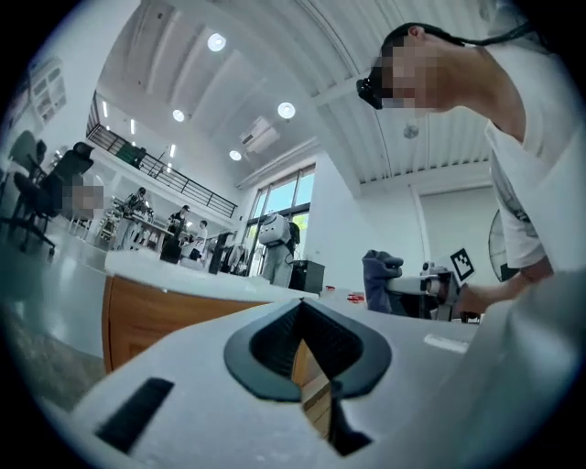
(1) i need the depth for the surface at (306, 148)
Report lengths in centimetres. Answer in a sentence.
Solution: From where the picture was taken, the surface at (306, 148) is about 433.7 centimetres away.
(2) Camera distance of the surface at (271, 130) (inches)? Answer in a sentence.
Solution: The camera is separated from the surface at (271, 130) by 168.4 inches.
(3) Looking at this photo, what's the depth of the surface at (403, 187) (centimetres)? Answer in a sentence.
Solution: The estimated depth of the surface at (403, 187) from the camera is 224.5 centimetres.
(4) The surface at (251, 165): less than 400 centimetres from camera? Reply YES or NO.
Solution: NO
